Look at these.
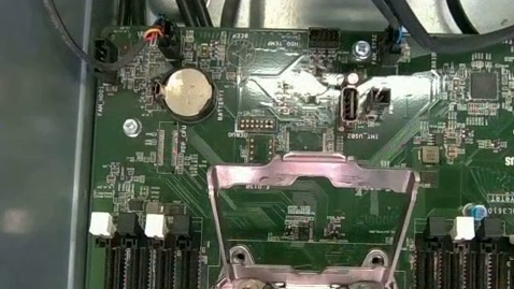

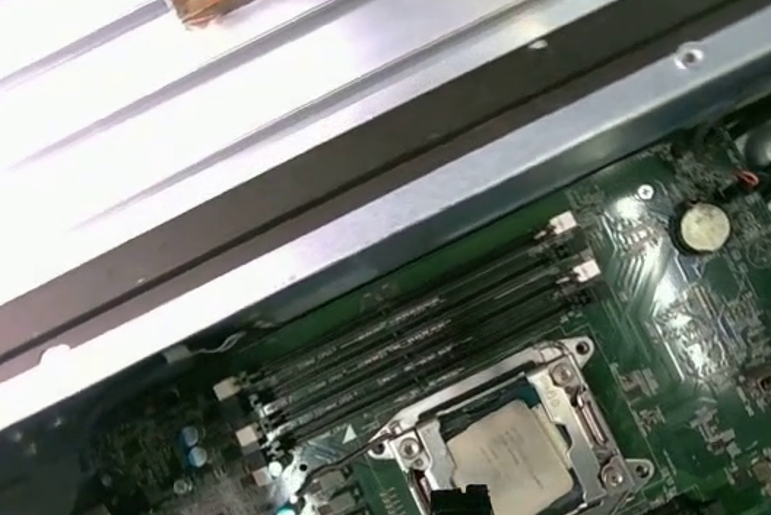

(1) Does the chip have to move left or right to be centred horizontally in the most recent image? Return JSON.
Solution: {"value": "left"}
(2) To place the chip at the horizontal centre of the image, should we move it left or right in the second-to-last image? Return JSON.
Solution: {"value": "left"}
